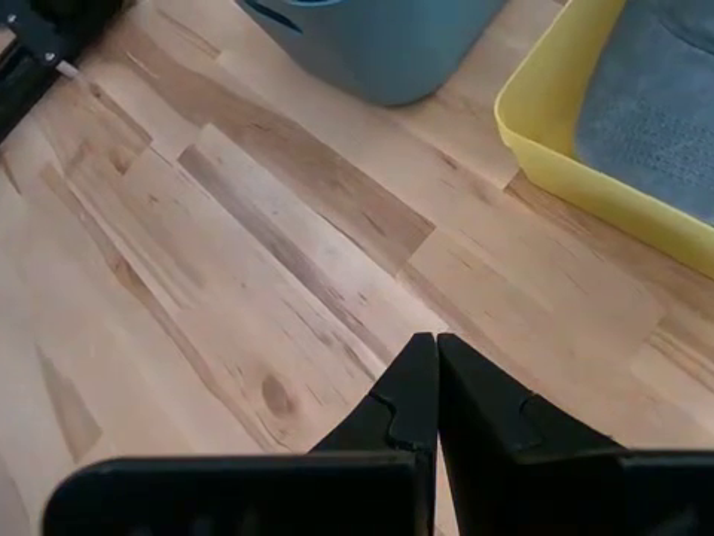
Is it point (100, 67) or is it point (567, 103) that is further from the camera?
point (100, 67)

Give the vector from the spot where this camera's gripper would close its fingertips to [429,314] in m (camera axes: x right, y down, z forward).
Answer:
(0.026, 0.011, 0.193)

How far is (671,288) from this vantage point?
9.85 inches

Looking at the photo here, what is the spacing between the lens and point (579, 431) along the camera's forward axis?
61 millimetres

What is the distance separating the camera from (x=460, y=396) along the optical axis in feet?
0.254

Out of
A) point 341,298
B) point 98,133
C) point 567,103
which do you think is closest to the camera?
point 567,103

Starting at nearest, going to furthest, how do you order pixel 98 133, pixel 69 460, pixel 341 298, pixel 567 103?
pixel 567 103
pixel 341 298
pixel 69 460
pixel 98 133

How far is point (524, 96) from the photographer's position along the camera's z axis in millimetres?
258

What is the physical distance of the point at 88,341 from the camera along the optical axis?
15.97 inches

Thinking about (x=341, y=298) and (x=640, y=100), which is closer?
(x=640, y=100)

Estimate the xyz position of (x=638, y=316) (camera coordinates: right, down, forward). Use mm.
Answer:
(156, 27, 253)

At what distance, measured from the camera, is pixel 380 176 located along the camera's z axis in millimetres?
344

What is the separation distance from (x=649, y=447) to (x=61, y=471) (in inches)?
15.81

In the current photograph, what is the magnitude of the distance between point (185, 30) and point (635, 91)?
41.6cm

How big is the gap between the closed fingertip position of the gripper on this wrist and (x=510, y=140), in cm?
17.7

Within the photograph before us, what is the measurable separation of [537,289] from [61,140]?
47.9 centimetres

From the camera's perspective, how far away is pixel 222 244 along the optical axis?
38.2 cm

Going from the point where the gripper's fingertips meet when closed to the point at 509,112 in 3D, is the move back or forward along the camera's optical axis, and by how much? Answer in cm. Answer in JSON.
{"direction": "forward", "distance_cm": 14.7}

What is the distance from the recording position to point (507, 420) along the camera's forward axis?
64mm

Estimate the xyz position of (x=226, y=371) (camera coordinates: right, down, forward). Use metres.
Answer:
(-0.091, 0.073, 0.346)

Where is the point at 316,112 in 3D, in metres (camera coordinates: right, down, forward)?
(-0.031, -0.123, 0.385)

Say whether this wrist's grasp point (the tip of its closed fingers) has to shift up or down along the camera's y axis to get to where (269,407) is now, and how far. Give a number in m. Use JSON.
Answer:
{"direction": "down", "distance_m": 0.074}

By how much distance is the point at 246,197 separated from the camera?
38.7 centimetres

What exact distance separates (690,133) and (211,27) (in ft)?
1.374

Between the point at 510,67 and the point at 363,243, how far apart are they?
0.160 m

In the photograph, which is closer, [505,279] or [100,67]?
[505,279]

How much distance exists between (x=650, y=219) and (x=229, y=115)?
0.336 m
